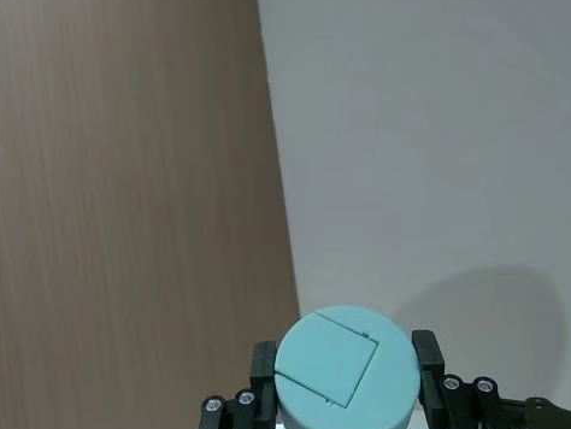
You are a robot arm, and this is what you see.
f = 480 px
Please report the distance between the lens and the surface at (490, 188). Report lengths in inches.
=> 25.9in
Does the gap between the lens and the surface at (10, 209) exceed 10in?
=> yes
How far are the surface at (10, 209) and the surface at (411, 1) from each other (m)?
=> 0.587m
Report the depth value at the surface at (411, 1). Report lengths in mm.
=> 678mm
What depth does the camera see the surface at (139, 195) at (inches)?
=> 26.1in
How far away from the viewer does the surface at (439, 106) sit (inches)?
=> 26.9in
